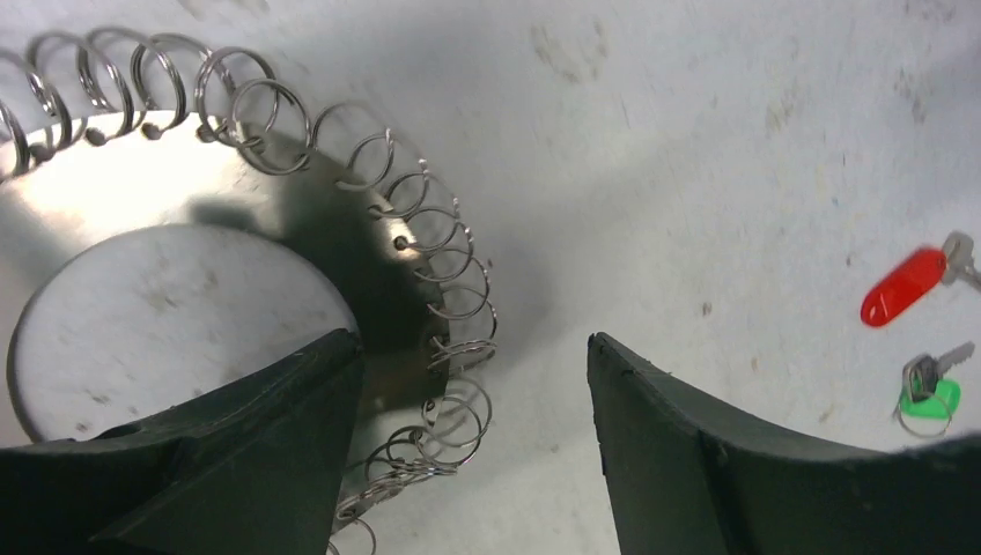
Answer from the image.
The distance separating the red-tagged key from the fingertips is 21.8 cm.
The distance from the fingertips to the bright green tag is 27.8 cm.
